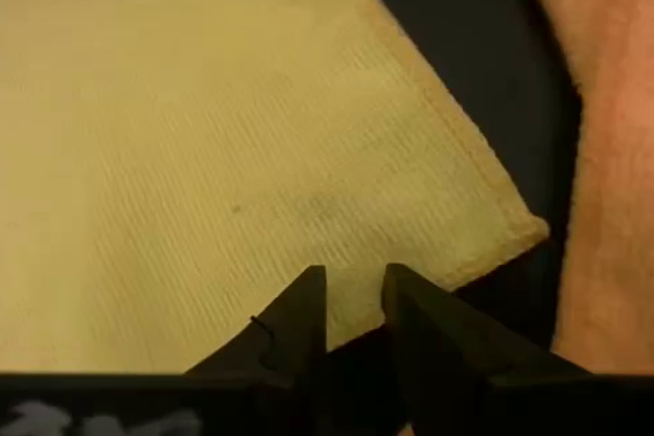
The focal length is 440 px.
How much distance separates the camera from the yellow towel near [172, 128]? In mm, please. Roughly is fine. Roughly 128 millimetres from the viewpoint.
The yellow towel near [172, 128] sideways from the fingers: how far? In mm, please. Roughly is fine. It's 51 millimetres left.
To aim straight at the yellow towel near [172, 128], how far up or down in the gripper frame should the gripper travel? In mm, please. Roughly is fine. About 32 millimetres up.
